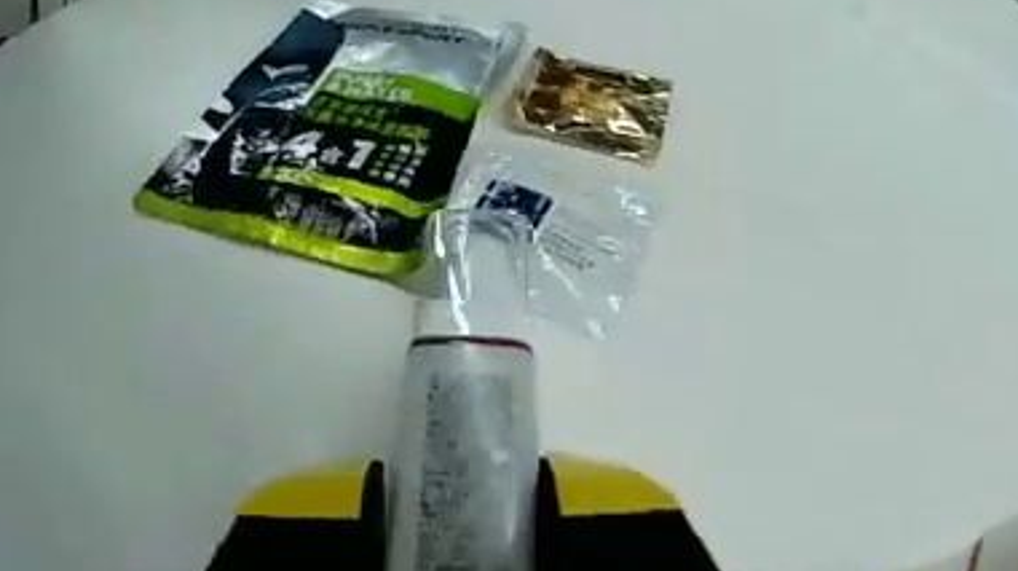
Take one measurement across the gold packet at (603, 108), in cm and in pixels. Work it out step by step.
Physical size ≈ 6.3 cm
Edges: (517, 86), (665, 124)
Size in the image = √((665 − 517)² + (124 − 86)²) = 153 px
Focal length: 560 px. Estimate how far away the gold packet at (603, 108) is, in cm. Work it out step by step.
Depth = focal length × physical size / size in the image = 560 × 6.3 / 153 = 23.1 cm
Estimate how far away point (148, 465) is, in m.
0.12
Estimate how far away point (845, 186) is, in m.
0.19
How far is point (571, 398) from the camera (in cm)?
13.6
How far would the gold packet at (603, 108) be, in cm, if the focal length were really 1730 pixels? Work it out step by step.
Depth = focal length × physical size / size in the image = 1730 × 6.3 / 153 = 71.2 cm
